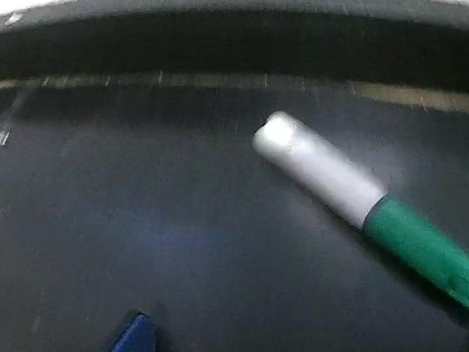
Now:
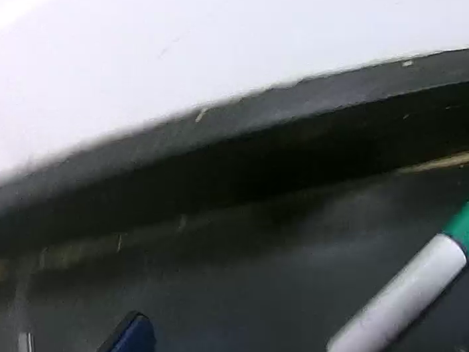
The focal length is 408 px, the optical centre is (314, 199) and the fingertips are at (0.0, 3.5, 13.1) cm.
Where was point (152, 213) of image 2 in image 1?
[140, 62]
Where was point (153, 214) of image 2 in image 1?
[140, 63]
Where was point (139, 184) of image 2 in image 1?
[135, 32]
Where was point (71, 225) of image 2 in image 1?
[76, 56]
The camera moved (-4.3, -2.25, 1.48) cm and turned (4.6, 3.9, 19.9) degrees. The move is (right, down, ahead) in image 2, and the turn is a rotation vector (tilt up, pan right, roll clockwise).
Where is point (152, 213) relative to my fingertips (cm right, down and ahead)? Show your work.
In image 1: (140, 62)
Lens distortion: too large to triangulate
Estimated depth ≈ 15.2 cm
Right of the camera ≈ -6.4 cm
Down from the camera ≈ 0.6 cm
From the fingertips = (right, down, depth) − fingertips = (-6.4, 0.6, 15.2) − (0.0, 3.5, 13.1) = (-6.4, -2.9, 2.1) cm
Between the fingers? no
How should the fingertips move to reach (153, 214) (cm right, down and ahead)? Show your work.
In image 1: (140, 63)
Lens distortion: too large to triangulate
Estimated depth ≈ 15.3 cm
Right of the camera ≈ -6.4 cm
Down from the camera ≈ 0.6 cm
From the fingertips = (right, down, depth) − fingertips = (-6.4, 0.6, 15.3) − (0.0, 3.5, 13.1) = (-6.4, -2.9, 2.2) cm
Between the fingers? no
